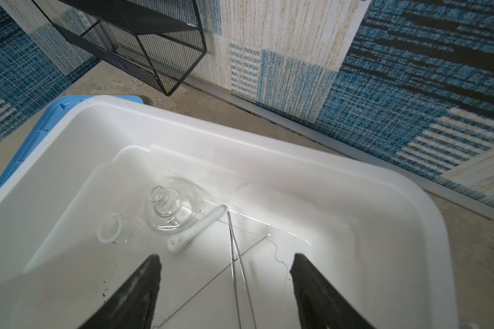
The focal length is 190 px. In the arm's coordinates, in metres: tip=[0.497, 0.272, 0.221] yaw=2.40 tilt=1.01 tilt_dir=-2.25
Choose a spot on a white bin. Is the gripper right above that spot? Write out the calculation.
White bin: at (251, 141)
Where the gripper would land: (237, 275)
Gap right in the image ≈ 0.019 m
Gap up in the image ≈ 0.088 m
Image right, in the arm's axes = (cos(yaw), sin(yaw)) = (cos(2.40), sin(2.40)) = (-0.737, 0.675)
Image up, in the arm's axes = (-sin(yaw), cos(yaw)) = (-0.675, -0.737)
Move = gap right × image right + gap up × image up = 0.019 × (-0.737, 0.675) + 0.088 × (-0.675, -0.737) = (-0.073, -0.052) m
Target = tip + move = (0.497, 0.272) + (-0.073, -0.052) = (0.424, 0.220) m
Length of the move = √((-0.073)² + (-0.052)²) = 0.090 m
Lined up (within 0.02 m)? 0.090 ≥ 0.02, so no
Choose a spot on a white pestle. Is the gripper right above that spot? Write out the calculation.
White pestle: at (196, 229)
Where the gripper would land: (237, 275)
Gap right in the image ≈ -0.060 m
Gap up in the image ≈ 0.057 m
Image right, in the arm's axes = (cos(yaw), sin(yaw)) = (cos(2.40), sin(2.40)) = (-0.737, 0.675)
Image up, in the arm's axes = (-sin(yaw), cos(yaw)) = (-0.675, -0.737)
Move = gap right × image right + gap up × image up = -0.060 × (-0.737, 0.675) + 0.057 × (-0.675, -0.737) = (0.006, -0.083) m
Target = tip + move = (0.497, 0.272) + (0.006, -0.083) = (0.503, 0.189) m
Length of the move = √(0.006² + (-0.083)²) = 0.083 m
Lined up (within 0.02 m)? 0.083 ≥ 0.02, so no
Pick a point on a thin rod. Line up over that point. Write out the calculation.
Thin rod: at (208, 284)
Where the gripper would land: (237, 275)
Gap right in the image ≈ -0.041 m
Gap up in the image ≈ -0.010 m
Image right, in the arm's axes = (cos(yaw), sin(yaw)) = (cos(2.40), sin(2.40)) = (-0.737, 0.675)
Image up, in the arm's axes = (-sin(yaw), cos(yaw)) = (-0.675, -0.737)
Move = gap right × image right + gap up × image up = -0.041 × (-0.737, 0.675) + (-0.010) × (-0.675, -0.737) = (0.037, -0.020) m
Target = tip + move = (0.497, 0.272) + (0.037, -0.020) = (0.534, 0.252) m
Length of the move = √(0.037² + (-0.020)²) = 0.042 m
Lined up already (within 0.02 m)? 0.042 ≥ 0.02, so no
